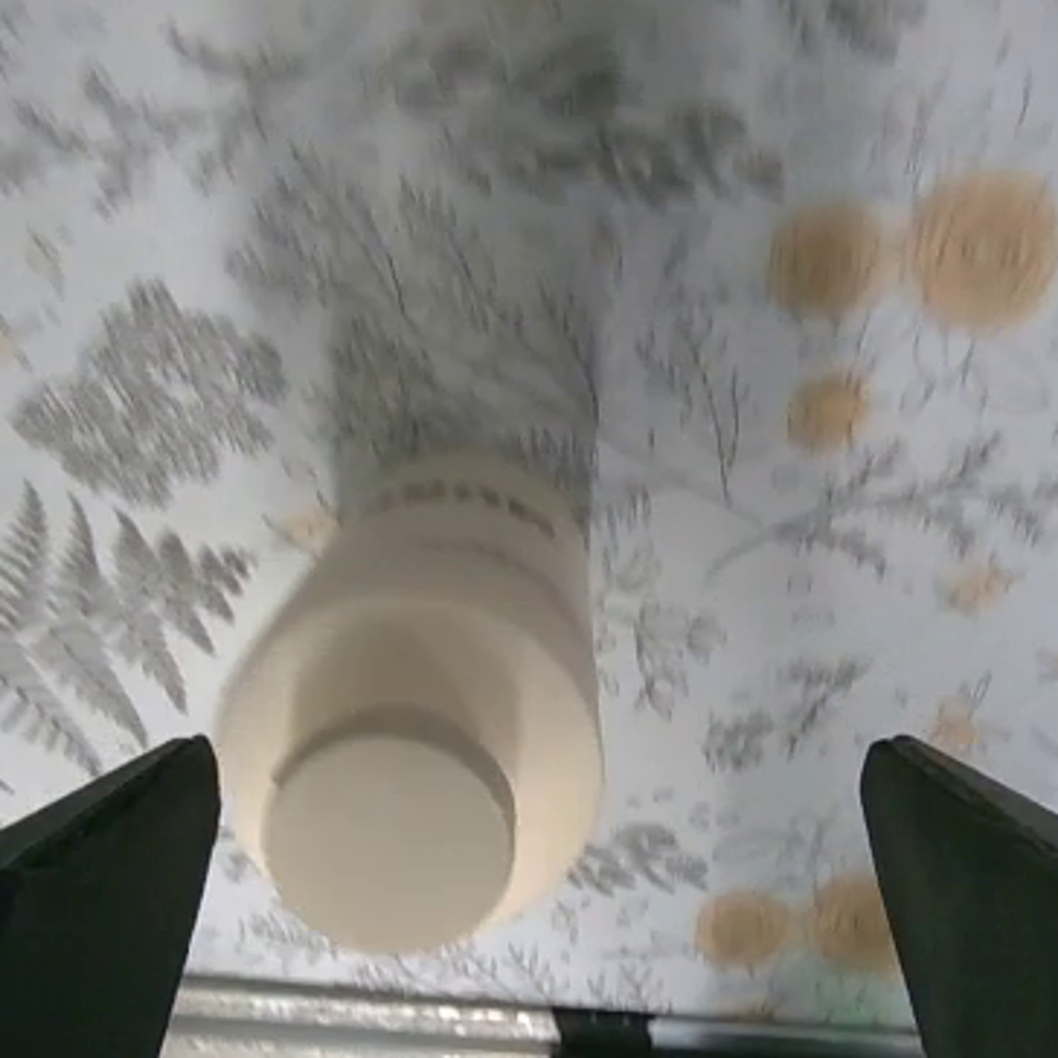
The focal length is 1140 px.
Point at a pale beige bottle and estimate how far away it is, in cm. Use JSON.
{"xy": [405, 728], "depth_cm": 17.3}
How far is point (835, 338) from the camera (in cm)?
30.0
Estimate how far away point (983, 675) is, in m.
0.331
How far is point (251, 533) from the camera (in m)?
0.319
